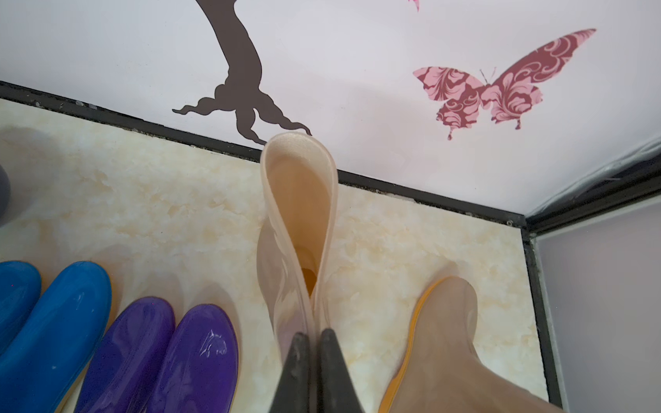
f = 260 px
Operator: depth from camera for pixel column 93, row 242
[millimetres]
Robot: Around 372 millimetres
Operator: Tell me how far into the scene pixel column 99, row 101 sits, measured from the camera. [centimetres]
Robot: Around 45.7 centimetres
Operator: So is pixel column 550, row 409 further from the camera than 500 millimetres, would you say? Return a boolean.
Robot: False
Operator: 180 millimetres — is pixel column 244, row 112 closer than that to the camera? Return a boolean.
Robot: False
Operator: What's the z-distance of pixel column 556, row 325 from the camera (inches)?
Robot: Around 20.3 inches
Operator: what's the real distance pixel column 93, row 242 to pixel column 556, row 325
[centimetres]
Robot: Around 79.7 centimetres
